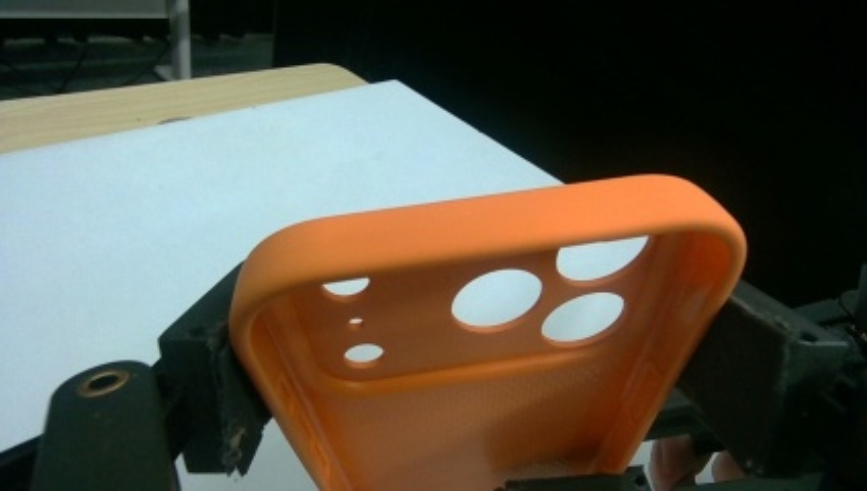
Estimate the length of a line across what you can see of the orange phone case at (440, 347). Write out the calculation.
Actual size ≈ 7.2 cm
Endpoints: (250, 372), (717, 312)
Size in pixels = √((717 − 250)² + (372 − 312)²) = 471 px
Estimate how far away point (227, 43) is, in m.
2.050
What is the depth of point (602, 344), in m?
0.084
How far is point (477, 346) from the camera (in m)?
0.081
